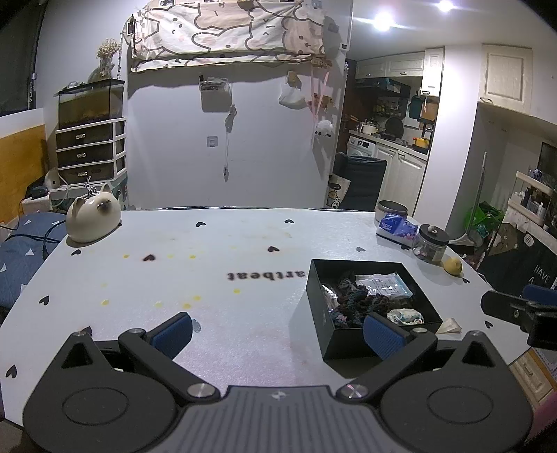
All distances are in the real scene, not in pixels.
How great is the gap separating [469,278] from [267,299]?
1.873 ft

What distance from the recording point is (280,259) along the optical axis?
0.585 m

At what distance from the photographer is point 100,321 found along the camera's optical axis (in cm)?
35.8

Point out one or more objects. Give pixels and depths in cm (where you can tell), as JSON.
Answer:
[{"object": "black box", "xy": [369, 306], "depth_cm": 35.4}, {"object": "small white folded scrap", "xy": [450, 326], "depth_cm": 41.7}, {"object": "clear plastic packet", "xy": [381, 284]}, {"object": "glass jar", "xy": [430, 243]}, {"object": "table", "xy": [215, 264], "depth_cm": 54.1}]

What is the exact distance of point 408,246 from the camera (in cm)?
70.2

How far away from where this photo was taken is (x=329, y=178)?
1474 mm

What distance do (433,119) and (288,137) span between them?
60.87 inches

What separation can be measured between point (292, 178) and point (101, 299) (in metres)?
1.191

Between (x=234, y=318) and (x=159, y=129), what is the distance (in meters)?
1.141

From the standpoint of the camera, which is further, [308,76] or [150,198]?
[150,198]

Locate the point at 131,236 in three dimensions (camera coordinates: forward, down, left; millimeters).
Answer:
(597, -45, 382)

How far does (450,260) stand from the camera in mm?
595

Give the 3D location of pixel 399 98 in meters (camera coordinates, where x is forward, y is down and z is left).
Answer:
(2.568, -1.963, -1.525)

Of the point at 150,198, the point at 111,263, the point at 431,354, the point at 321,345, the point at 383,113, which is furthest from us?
the point at 383,113

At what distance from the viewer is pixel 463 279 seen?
581 millimetres

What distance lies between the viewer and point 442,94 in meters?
1.494

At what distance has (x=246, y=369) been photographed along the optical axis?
1.099 ft
